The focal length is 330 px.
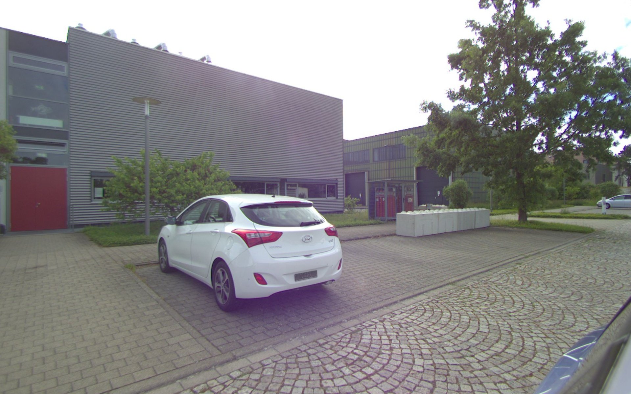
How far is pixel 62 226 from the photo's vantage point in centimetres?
1402

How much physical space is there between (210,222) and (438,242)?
7.54 meters

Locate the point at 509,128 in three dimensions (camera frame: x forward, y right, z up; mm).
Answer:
(14156, 8622, 2716)

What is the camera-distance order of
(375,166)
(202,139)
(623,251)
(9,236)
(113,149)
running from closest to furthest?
(623,251) < (9,236) < (113,149) < (202,139) < (375,166)

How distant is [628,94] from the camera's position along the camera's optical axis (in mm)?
12140

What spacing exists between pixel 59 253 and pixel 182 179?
5.29 meters

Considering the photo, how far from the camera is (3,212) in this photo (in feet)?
42.2

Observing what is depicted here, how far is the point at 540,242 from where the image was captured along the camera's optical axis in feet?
33.2

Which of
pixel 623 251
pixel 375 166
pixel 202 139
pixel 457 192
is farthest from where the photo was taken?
pixel 375 166

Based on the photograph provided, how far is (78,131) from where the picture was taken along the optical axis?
14.4 metres

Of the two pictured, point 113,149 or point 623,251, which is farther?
point 113,149

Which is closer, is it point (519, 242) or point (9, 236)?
point (519, 242)

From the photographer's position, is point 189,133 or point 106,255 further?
point 189,133

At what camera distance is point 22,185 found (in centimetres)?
1324

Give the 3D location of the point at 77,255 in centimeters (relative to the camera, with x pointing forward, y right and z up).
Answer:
(754, -540, -139)

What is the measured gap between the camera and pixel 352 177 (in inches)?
2044

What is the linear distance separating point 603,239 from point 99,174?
1992 centimetres

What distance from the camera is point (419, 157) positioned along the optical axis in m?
16.5

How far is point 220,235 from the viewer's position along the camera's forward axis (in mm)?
4319

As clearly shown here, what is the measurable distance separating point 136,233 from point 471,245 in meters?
10.5

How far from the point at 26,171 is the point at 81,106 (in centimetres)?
343

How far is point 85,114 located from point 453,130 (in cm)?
1739

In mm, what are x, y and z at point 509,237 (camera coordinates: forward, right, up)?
(11246, 6837, -1476)
